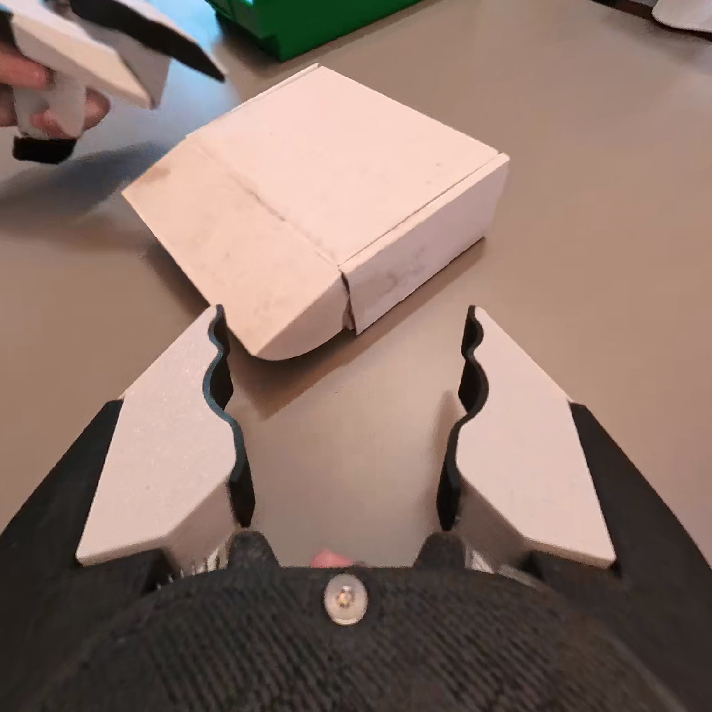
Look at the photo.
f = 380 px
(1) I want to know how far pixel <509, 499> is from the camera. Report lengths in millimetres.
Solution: 69 millimetres.
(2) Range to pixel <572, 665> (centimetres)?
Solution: 5 centimetres.
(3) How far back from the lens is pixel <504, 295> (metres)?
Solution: 0.21 metres.
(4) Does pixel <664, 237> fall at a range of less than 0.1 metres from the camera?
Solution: Nope.
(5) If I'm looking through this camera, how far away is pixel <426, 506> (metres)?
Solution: 0.16 metres.
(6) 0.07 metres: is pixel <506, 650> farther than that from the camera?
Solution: Nope.
